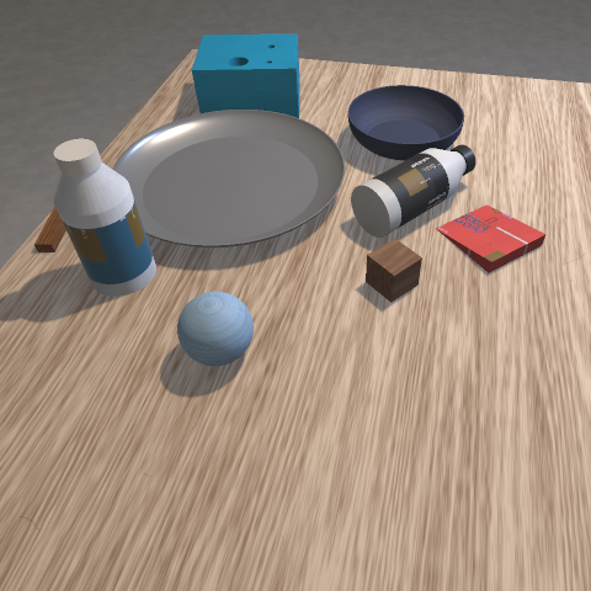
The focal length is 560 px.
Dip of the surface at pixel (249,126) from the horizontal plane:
28°
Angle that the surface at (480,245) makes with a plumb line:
79°
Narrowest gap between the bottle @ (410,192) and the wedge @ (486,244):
2 cm
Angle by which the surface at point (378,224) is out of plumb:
0°
